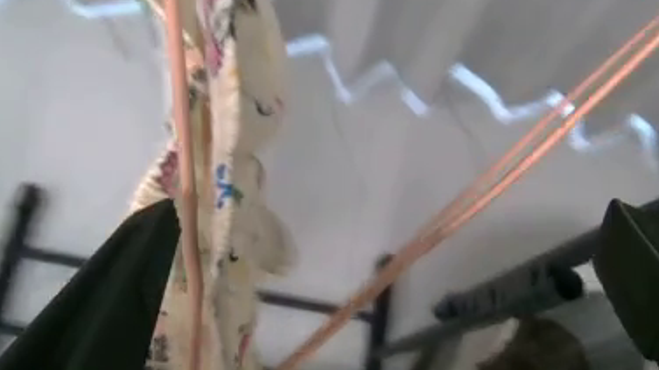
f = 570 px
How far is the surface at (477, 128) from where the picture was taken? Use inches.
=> Roughly 50.4 in.
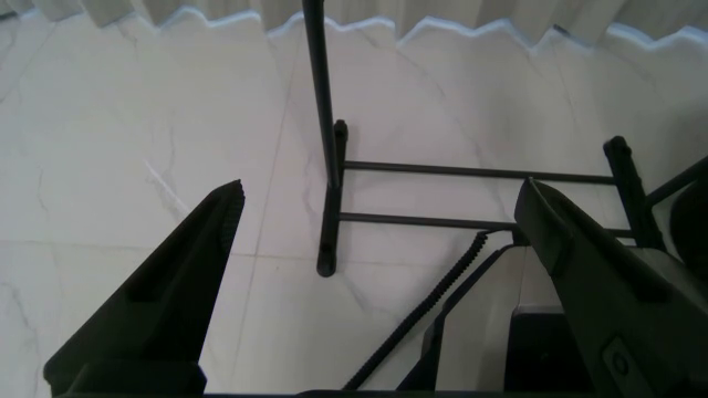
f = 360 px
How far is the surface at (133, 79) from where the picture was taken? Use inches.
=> Roughly 40.5 in.
